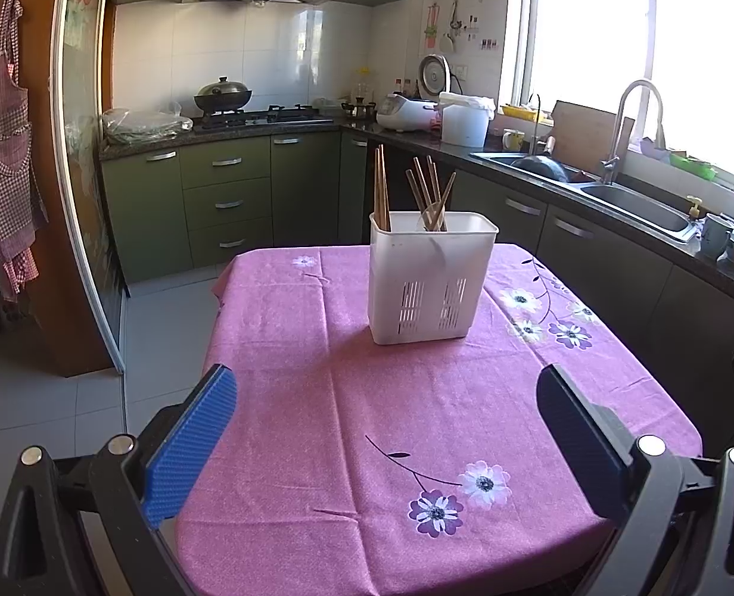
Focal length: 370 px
(1) Checking: how far is the surface at column 338, row 371 from the surface at column 261, row 356?
a: 9.8 cm b: 5.6 cm
Solution: a
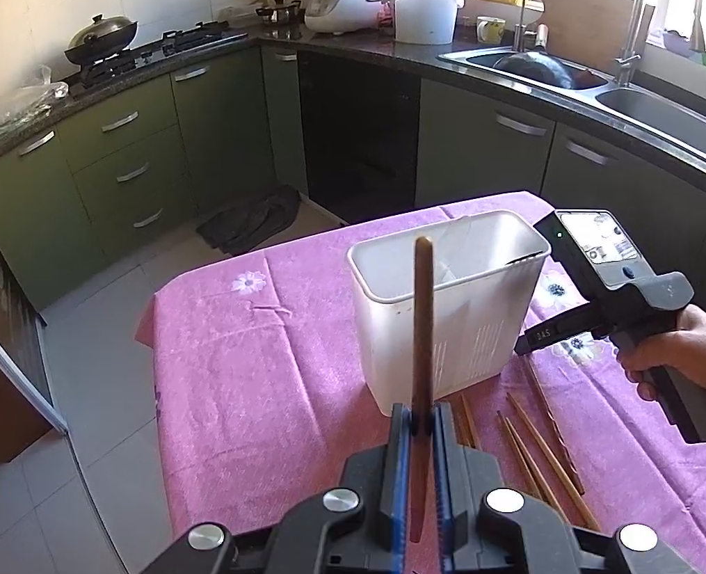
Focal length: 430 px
(2) Checking: how far is the surface at column 218, row 257 from the surface at column 146, row 135?
a: 28.2 cm b: 13.3 cm c: 6.2 cm d: 59.9 cm
Solution: d
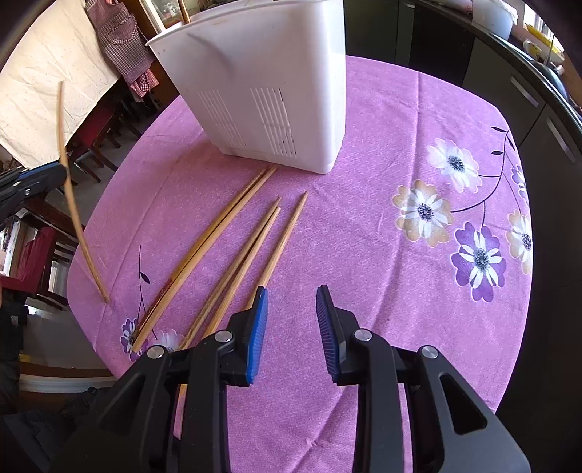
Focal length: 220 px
(3) Checking: how far is the surface at column 371, row 127 from the surface at column 364, row 175?
a: 4.1 cm b: 2.4 cm c: 7.3 cm
Solution: c
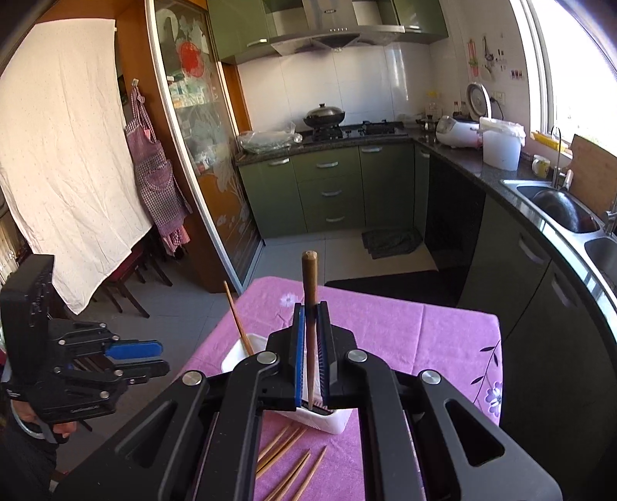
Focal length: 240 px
(4) Checking: how far is the surface at column 388, row 254 from the surface at column 183, row 304?
a: 161.3 cm b: 81.4 cm c: 41.1 cm d: 20.7 cm
Solution: a
